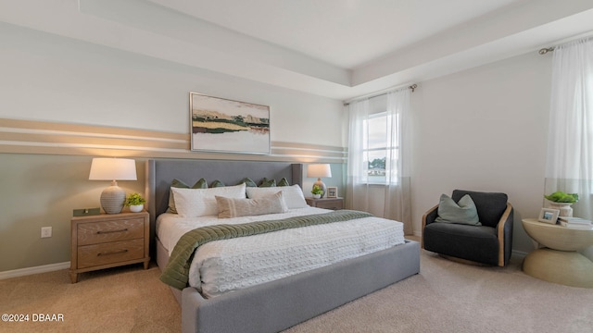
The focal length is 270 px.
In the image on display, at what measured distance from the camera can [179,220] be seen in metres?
2.79

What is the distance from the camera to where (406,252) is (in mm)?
2676

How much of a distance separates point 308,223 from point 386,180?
2.73 meters

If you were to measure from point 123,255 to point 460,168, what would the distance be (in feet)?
14.8

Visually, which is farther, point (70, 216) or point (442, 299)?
point (70, 216)

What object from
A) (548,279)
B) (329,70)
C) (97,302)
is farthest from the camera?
(329,70)

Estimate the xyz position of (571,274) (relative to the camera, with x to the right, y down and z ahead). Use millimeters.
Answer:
(2642, 1038, 2568)

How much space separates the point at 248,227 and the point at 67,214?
2322 millimetres

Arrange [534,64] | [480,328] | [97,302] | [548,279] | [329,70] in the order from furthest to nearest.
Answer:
[329,70] → [534,64] → [548,279] → [97,302] → [480,328]

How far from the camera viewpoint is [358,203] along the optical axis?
5.29 meters

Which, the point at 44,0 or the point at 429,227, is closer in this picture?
the point at 44,0

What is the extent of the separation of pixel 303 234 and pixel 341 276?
448 millimetres

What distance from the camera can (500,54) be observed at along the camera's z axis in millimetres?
3408

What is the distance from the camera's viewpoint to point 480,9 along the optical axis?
291cm

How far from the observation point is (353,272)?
2.23m

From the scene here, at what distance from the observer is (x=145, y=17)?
2811 millimetres

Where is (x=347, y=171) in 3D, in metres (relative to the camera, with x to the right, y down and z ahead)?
(1.06, 0.11, 5.52)

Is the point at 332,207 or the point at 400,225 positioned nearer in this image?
the point at 400,225

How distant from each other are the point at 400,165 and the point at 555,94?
2.07 meters

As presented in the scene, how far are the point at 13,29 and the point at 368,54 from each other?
418 cm

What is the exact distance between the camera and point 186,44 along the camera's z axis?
3.11 m

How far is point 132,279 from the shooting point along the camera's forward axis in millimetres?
2705

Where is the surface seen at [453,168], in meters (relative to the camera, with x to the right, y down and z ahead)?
(2.37, 0.03, 4.03)
